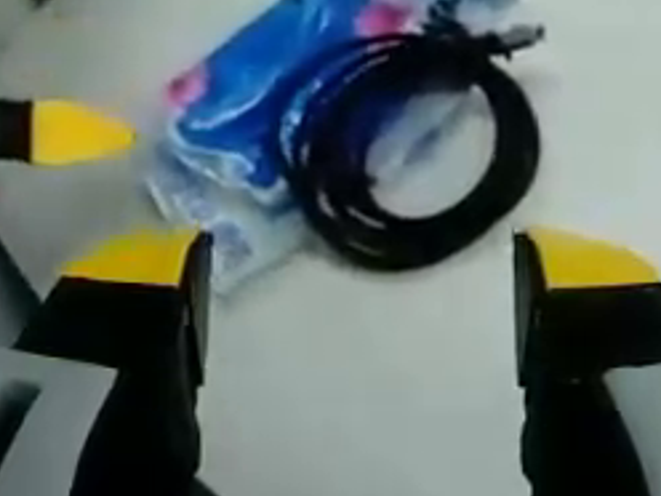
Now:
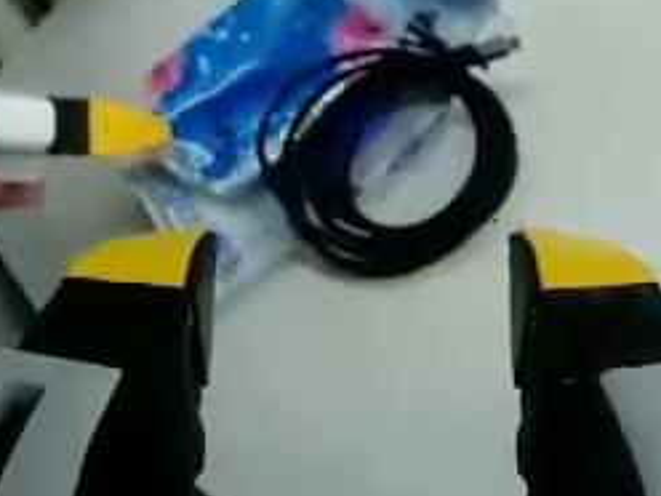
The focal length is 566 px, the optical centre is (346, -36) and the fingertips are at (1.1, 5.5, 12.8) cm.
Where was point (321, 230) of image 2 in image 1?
[335, 220]
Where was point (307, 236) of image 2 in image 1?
[321, 226]
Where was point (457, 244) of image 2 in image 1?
[474, 237]
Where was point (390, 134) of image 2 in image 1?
[406, 123]
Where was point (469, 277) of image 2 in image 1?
[485, 271]
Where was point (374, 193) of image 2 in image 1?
[389, 183]
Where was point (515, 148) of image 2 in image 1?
[537, 139]
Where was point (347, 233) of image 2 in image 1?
[362, 224]
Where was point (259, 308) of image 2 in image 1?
[270, 300]
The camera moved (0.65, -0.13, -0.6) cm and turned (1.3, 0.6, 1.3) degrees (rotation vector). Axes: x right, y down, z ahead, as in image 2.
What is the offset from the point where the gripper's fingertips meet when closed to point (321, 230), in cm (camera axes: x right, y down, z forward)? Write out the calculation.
In image 1: (335, 220)
Lens distortion: too large to triangulate
Estimated depth: about 22.1 cm
Right of the camera: about -1.1 cm
Down from the camera: about 11.3 cm
Offset = (right, down, depth) - fingertips = (-1.1, 11.3, 22.1) - (1.1, 5.5, 12.8) = (-2.2, 5.8, 9.3) cm
Would closing now pinch that exact spot? no
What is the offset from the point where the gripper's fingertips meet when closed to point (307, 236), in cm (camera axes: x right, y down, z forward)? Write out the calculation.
In image 1: (321, 226)
Lens distortion: too large to triangulate
Estimated depth: about 22.2 cm
Right of the camera: about -1.6 cm
Down from the camera: about 11.6 cm
Offset = (right, down, depth) - fingertips = (-1.6, 11.6, 22.2) - (1.1, 5.5, 12.8) = (-2.7, 6.1, 9.4) cm
Would closing now pinch that exact spot? no
